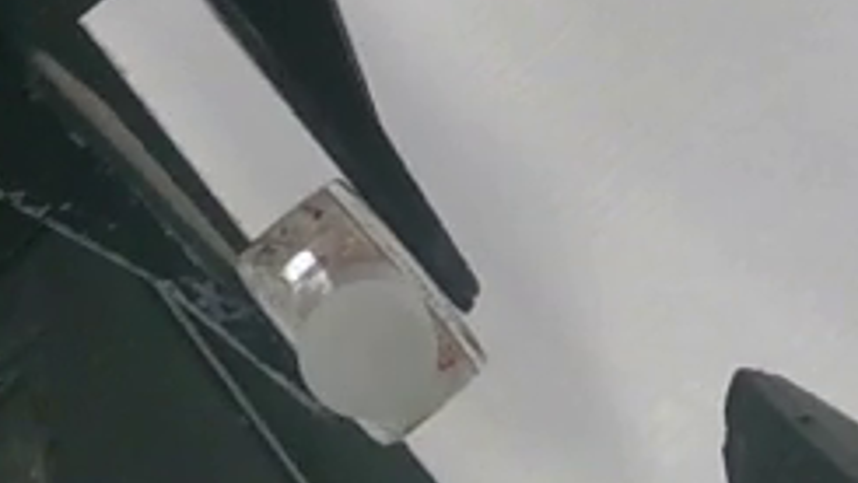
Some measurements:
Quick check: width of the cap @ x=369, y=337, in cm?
1.8 centimetres
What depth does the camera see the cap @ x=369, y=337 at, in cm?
19.1 centimetres
